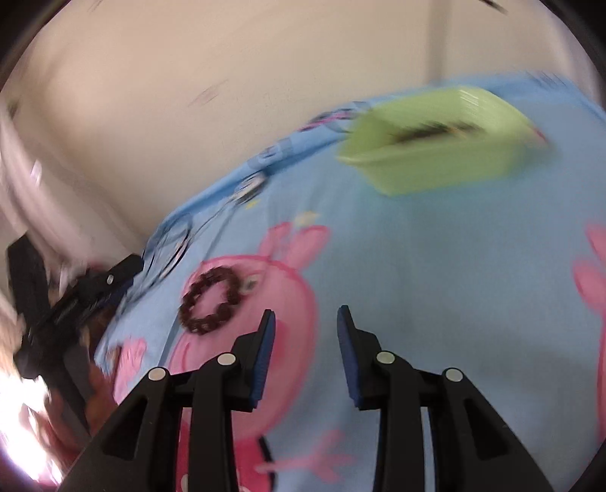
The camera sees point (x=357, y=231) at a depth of 19 centimeters.
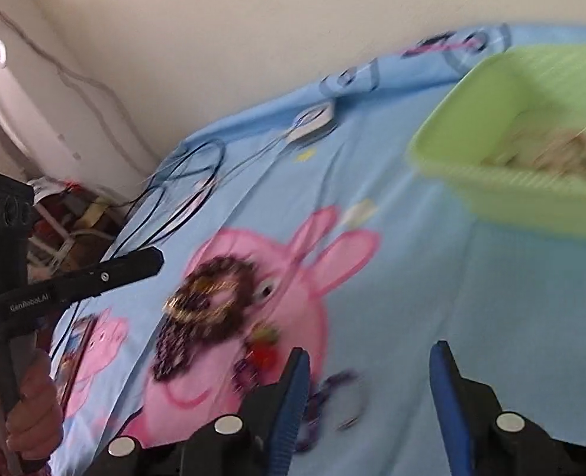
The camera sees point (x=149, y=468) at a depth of 7 centimeters.
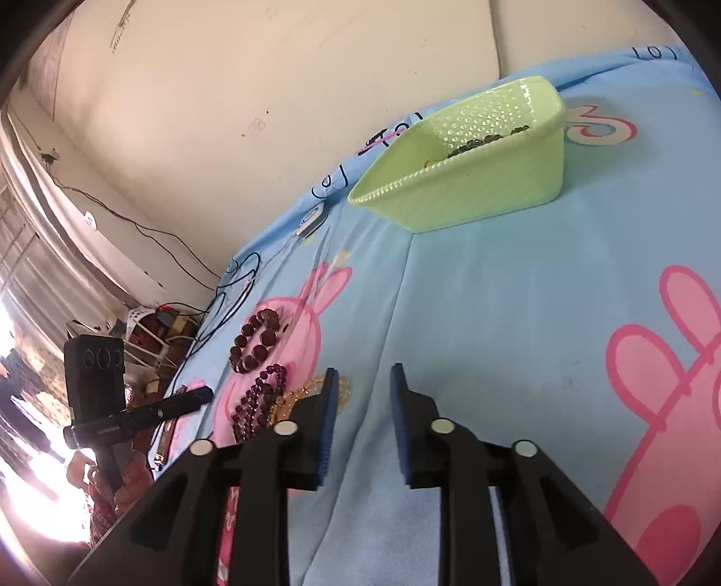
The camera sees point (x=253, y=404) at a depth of 22 centimeters.
